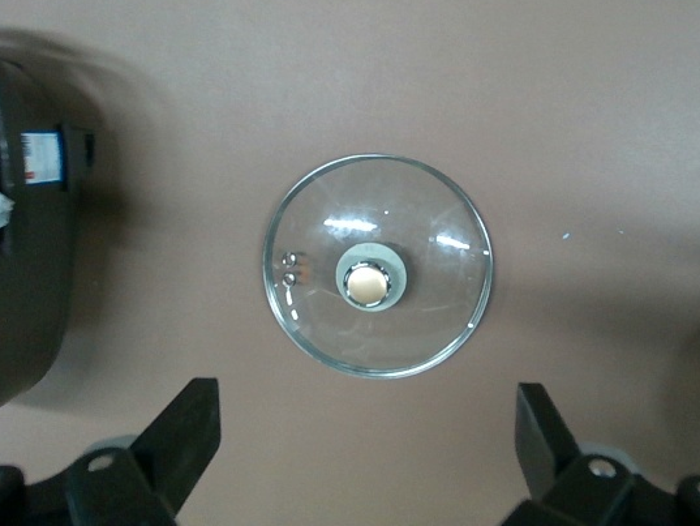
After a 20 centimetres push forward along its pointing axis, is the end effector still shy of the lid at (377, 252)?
Yes.

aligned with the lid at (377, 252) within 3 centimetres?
Yes.

